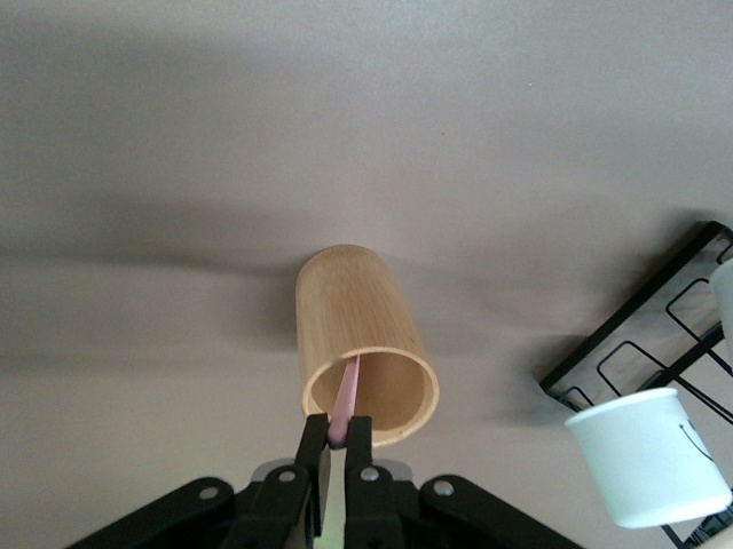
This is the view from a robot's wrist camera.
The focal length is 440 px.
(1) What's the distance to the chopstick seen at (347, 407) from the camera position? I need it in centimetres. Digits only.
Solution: 17
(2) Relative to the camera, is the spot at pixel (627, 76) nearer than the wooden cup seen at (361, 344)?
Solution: No
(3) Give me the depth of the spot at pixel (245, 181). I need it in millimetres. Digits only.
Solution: 303
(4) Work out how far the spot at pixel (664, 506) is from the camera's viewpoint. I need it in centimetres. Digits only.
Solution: 31
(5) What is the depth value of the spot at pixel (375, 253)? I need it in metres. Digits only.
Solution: 0.35
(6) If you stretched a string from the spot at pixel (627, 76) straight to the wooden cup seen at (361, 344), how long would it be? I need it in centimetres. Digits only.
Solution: 27
